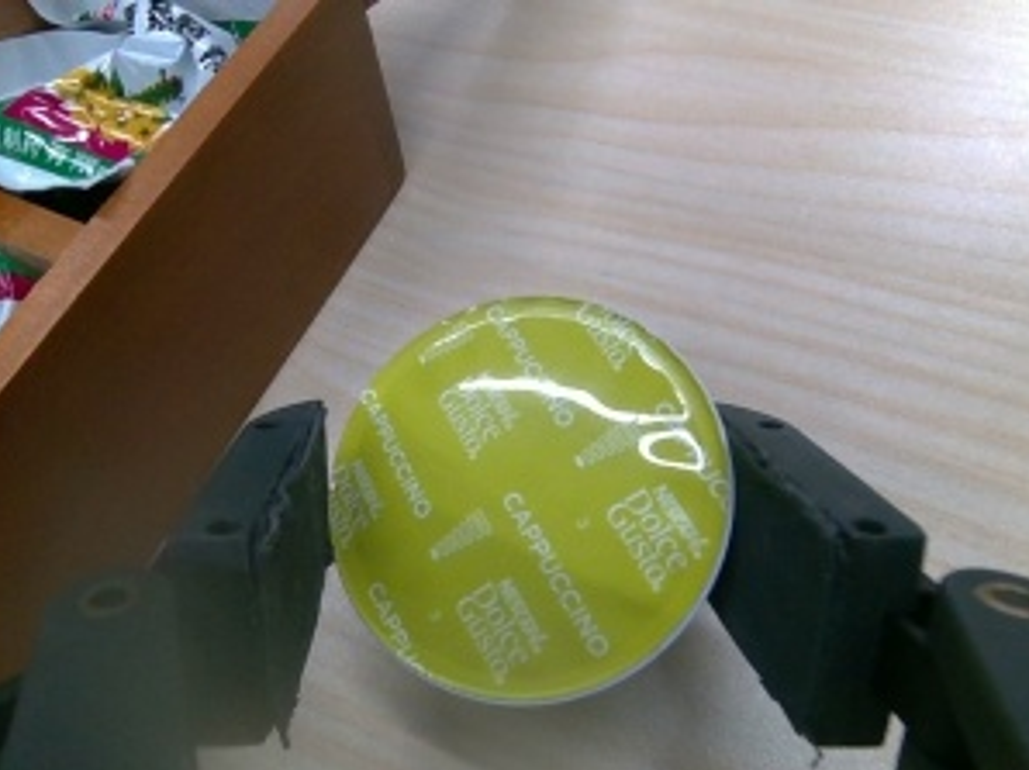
Q: the yellow-green foil lid how wide
Report lengths in metres. Digits only.
A: 0.047
Q: the depth at the yellow-green foil lid, in metres? Digits only.
A: 0.085
